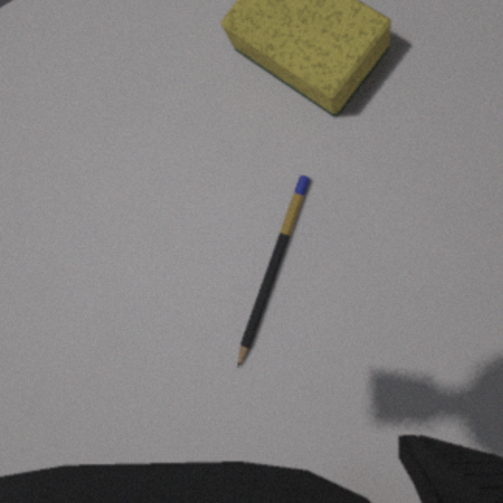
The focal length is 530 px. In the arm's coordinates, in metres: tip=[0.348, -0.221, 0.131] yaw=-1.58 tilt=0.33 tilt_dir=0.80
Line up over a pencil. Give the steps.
Pencil: pixel (274, 267)
Spot straight below the gripper: (306, 351)
Error right in the image ≈ -0.017 m
Error up in the image ≈ 0.051 m
Image right, in the arm's axes = (cos(yaw), sin(yaw)) = (cos(-1.58), sin(-1.58)) = (-0.009, -1.000)
Image up, in the arm's axes = (-sin(yaw), cos(yaw)) = (1.000, -0.009)
Move = error right × image right + error up × image up = -0.017 × (-0.009, -1.000) + 0.051 × (1.000, -0.009) = (0.051, 0.017) m
Goal = tip + move = (0.348, -0.221) + (0.051, 0.017) = (0.399, -0.204) m
Distance to move = √(0.051² + 0.017²) = 0.054 m
Lined up to begin with (within 0.02 m)? 0.054 ≥ 0.02, so no
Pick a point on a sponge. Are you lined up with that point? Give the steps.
Sponge: pixel (308, 33)
Spot straight below the gripper: (306, 351)
Error right in the image ≈ 0.010 m
Error up in the image ≈ 0.185 m
Image right, in the arm's axes = (cos(yaw), sin(yaw)) = (cos(-1.58), sin(-1.58)) = (-0.009, -1.000)
Image up, in the arm's axes = (-sin(yaw), cos(yaw)) = (1.000, -0.009)
Move = error right × image right + error up × image up = 0.010 × (-0.009, -1.000) + 0.185 × (1.000, -0.009) = (0.185, -0.012) m
Goal = tip + move = (0.348, -0.221) + (0.185, -0.012) = (0.533, -0.233) m
Distance to move = √(0.185² + (-0.012)²) = 0.185 m
Lined up (within 0.02 m)? 0.185 ≥ 0.02, so no
